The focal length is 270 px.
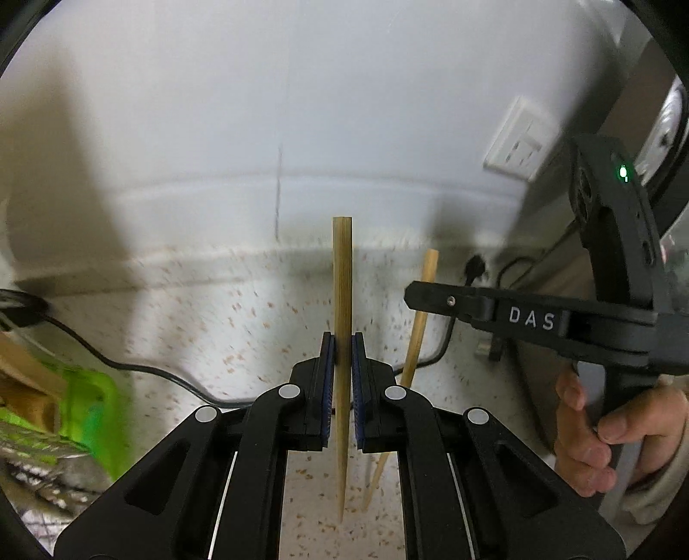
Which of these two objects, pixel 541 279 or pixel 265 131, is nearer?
pixel 265 131

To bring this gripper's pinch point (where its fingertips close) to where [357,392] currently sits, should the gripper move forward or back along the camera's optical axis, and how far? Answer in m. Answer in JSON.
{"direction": "back", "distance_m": 0.049}

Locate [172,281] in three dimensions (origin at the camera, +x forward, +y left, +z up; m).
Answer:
(0.264, 0.195, -0.002)

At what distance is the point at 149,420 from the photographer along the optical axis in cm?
18.2

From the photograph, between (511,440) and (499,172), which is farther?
(499,172)

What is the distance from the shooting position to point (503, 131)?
0.654ft

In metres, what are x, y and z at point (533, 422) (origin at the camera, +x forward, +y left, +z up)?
(0.248, -0.259, -0.190)

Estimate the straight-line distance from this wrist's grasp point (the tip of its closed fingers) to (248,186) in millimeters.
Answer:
163

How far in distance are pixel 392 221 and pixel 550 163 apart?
23.8cm

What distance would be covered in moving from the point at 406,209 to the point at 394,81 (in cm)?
14.6

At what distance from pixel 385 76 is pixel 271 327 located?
0.255 meters

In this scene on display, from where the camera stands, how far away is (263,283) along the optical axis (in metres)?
0.297

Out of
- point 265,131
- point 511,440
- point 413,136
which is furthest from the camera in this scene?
point 413,136

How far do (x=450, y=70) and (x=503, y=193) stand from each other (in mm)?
192

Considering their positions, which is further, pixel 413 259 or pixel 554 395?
pixel 413 259

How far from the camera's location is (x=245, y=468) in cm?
4.7

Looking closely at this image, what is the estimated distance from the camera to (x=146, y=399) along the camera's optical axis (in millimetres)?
192

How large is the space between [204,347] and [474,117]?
1.136ft

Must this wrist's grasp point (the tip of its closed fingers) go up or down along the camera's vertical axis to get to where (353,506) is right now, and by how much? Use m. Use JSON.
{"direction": "down", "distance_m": 0.174}

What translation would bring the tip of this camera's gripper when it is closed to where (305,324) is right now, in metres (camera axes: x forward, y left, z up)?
(0.148, 0.037, -0.012)

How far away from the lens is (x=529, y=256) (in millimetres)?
421

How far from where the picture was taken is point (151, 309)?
9.69 inches

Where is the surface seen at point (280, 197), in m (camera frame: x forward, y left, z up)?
(0.232, 0.055, 0.076)

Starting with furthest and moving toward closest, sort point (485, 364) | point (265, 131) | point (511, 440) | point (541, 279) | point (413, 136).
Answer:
point (485, 364)
point (541, 279)
point (413, 136)
point (265, 131)
point (511, 440)

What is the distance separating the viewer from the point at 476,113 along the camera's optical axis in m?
0.185

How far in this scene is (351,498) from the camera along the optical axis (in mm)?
184

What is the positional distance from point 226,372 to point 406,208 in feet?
0.837
